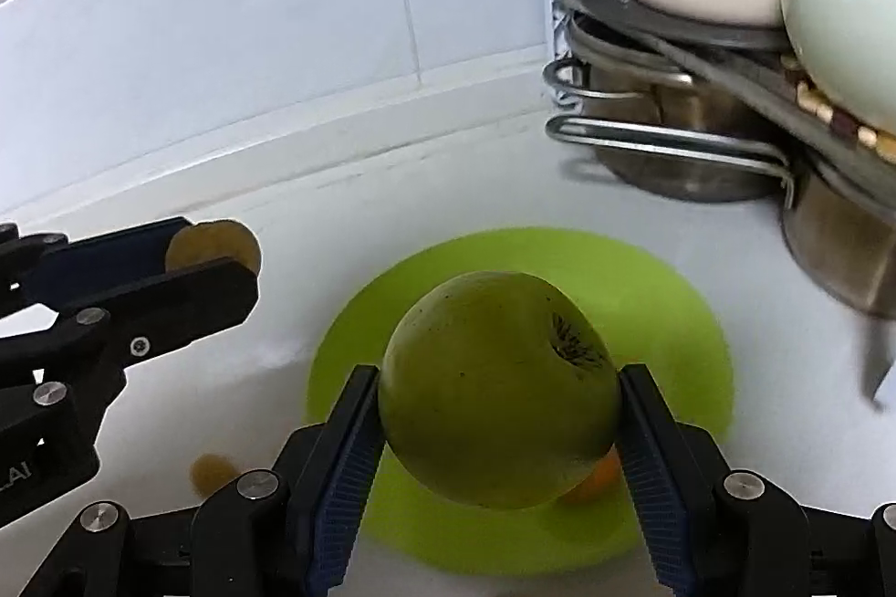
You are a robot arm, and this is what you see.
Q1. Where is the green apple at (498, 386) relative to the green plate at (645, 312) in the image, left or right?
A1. left

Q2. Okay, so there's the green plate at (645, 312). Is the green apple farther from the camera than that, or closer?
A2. closer

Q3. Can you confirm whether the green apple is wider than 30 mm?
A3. yes

